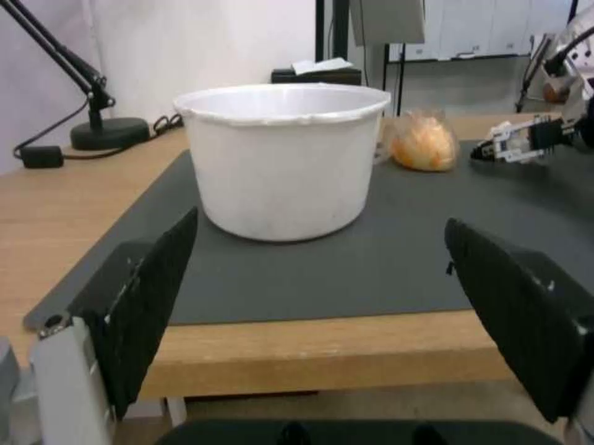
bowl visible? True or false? true
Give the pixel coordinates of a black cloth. not found
